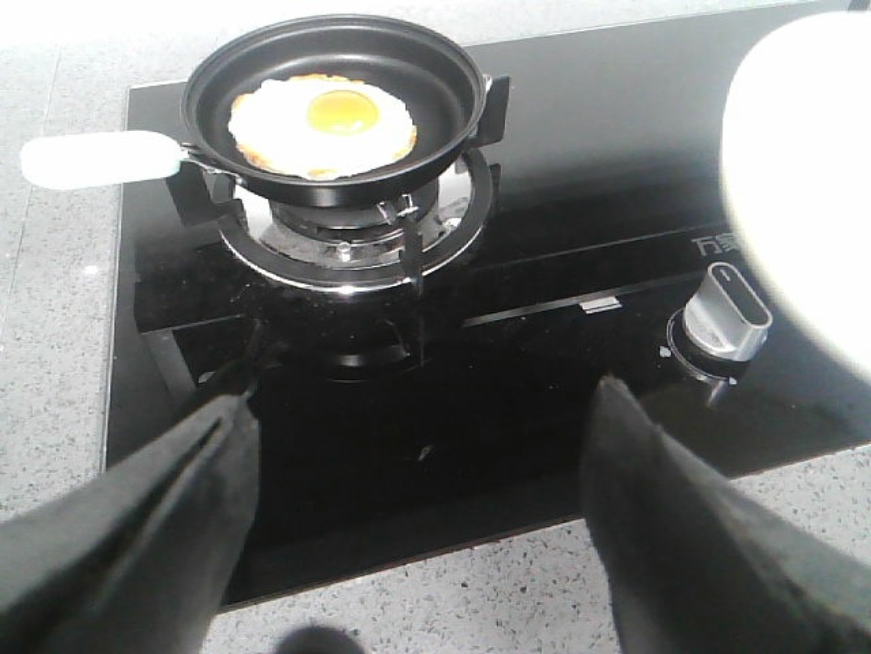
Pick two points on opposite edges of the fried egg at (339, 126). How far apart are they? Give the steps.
Actual span ≈ 10.2 cm
Endpoints: (229, 126), (414, 126)
Span in the image = 414 − 229 = 185 px
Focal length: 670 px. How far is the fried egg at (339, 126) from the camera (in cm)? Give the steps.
Depth = focal length × actual span ÷ span in the image = 670 × 10.2 ÷ 185 = 36.9 cm
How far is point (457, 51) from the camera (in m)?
0.393
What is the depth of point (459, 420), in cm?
32.8
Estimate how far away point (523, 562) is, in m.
0.287
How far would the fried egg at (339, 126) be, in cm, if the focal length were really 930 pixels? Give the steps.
Depth = focal length × actual span ÷ span in the image = 930 × 10.2 ÷ 185 = 51.3 cm
